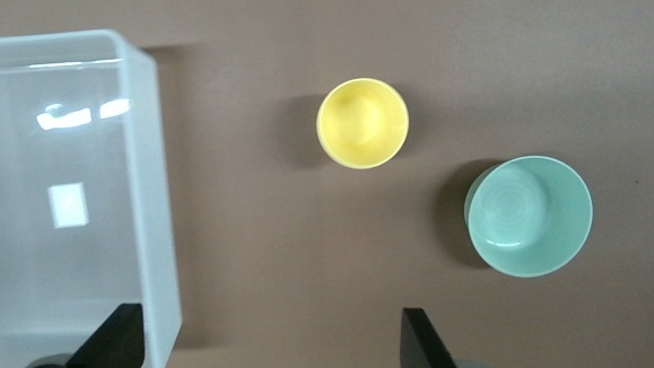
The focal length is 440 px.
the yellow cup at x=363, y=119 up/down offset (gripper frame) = 8.5cm up
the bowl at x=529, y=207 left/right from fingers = 25.2cm to the right
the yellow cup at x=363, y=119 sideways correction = 7.4cm to the right
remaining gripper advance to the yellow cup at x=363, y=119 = 29.7cm
